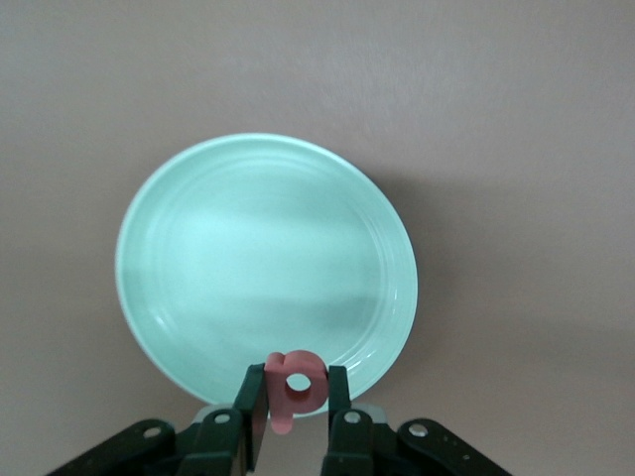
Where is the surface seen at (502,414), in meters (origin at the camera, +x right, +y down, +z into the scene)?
(0.140, 0.133, 0.294)

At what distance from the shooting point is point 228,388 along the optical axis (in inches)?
11.13

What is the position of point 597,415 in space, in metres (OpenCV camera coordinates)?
(0.210, 0.131, 0.289)

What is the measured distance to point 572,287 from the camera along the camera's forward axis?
263mm

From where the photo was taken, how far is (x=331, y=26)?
0.23 m

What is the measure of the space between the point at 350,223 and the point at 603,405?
0.780ft

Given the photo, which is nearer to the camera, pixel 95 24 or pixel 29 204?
pixel 95 24

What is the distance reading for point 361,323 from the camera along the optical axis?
0.27 metres

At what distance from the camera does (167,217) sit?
0.834 feet

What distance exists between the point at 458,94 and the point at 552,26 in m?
0.06

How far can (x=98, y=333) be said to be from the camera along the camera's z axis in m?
0.30

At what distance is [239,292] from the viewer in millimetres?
274

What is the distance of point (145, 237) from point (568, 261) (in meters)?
0.28

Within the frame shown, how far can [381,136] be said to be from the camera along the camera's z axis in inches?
9.58

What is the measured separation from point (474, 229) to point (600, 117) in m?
0.10

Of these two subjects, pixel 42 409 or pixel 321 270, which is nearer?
pixel 321 270
